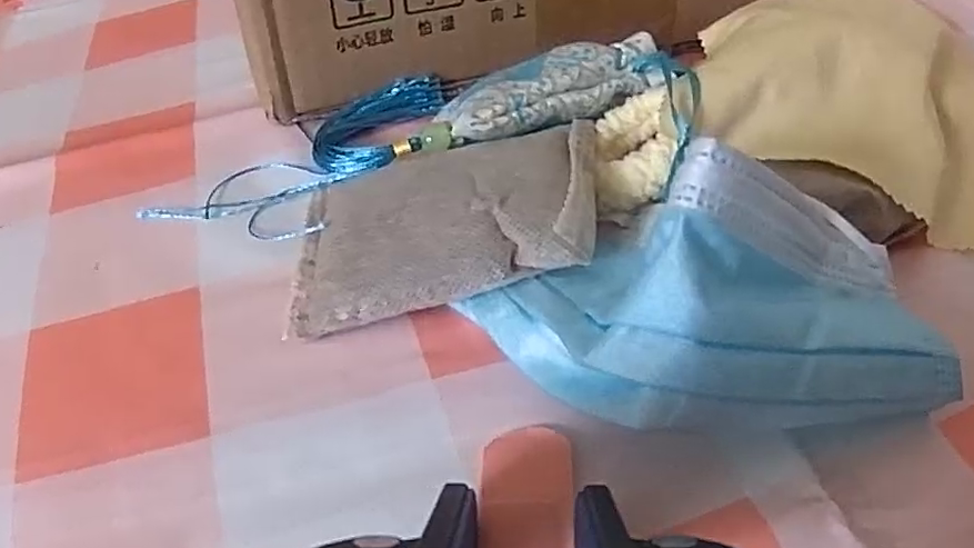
For the blue face mask, the stationary target, which direction must the pink adhesive bandage be moved horizontally in the image?
right

What depth direction, closer to the camera or farther from it, takes the patterned pouch located at 550,97 to the pink adhesive bandage?
closer

The patterned pouch located at 550,97 stays where it is. Does the blue face mask need to be moved left or right to reach it?
left

what move in the camera's directions, left/right, up/down and forward/back, gets the patterned pouch located at 550,97 to where the grey pouch located at 444,241 is? Give it in centimeters. Count right and down and forward as positive.
(-2.7, +4.5, -3.0)

I need the image direction: is the grey pouch located at 444,241 up or down from the pink adhesive bandage in this shot?
up

Which side of the image would the patterned pouch located at 550,97 move toward on its way to the yellow cloth located at 872,108, the left or the right?
right

To bring the pink adhesive bandage over to the yellow cloth located at 872,108, does the robot need to move it down or up in the image?
up

Within the camera frame, is the patterned pouch located at 550,97 situated up or down from the blue face mask?
up

